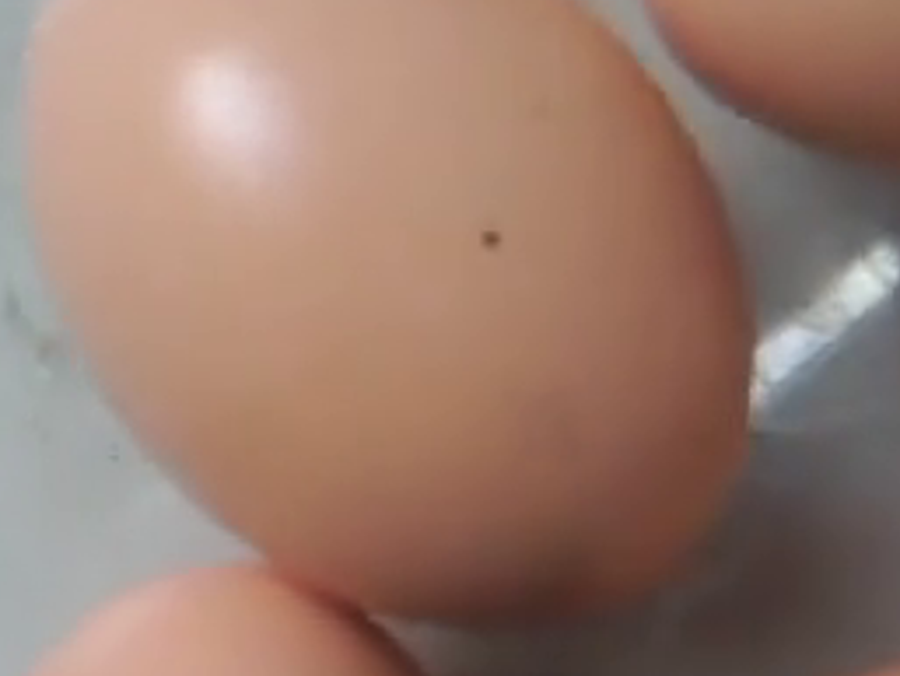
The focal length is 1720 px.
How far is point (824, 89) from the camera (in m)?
0.105
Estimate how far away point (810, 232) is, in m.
0.138
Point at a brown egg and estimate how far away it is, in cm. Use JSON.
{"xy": [390, 246], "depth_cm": 9.8}
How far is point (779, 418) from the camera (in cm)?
14.0
